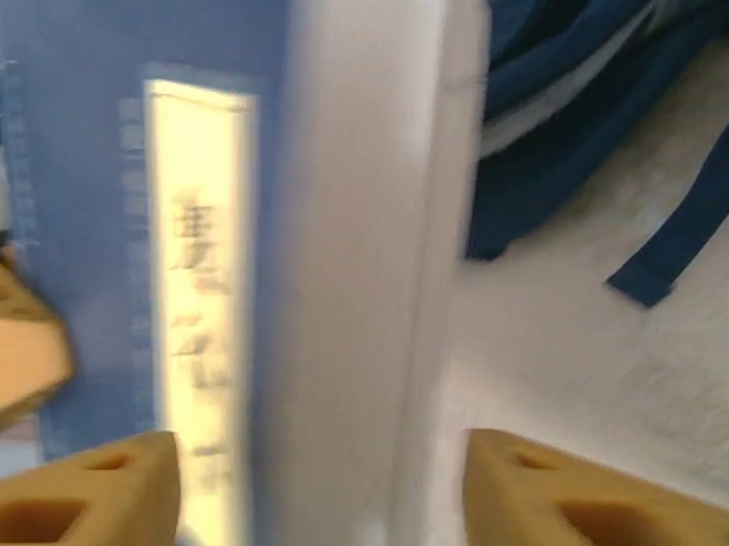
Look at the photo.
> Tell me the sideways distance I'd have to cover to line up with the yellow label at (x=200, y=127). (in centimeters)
Roughly 2.0 cm to the left.
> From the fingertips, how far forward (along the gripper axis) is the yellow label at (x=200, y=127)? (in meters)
Approx. 0.029 m.
